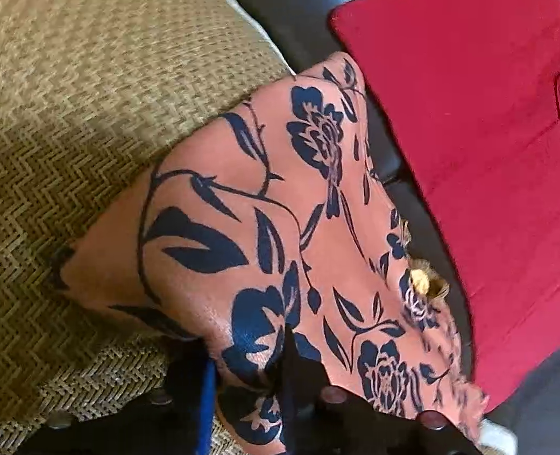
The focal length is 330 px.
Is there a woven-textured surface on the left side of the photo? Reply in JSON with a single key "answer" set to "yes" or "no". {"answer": "yes"}
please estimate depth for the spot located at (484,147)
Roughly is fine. ~462 millimetres.
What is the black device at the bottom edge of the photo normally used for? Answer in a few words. Gripping and picking up objects
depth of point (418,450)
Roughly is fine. ~62 millimetres.
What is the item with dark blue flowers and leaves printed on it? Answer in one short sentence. It is a piece of floral-patterned fabric.
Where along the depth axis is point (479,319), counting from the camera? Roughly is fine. ~575 millimetres.
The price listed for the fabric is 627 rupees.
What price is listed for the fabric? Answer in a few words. 627 rupees
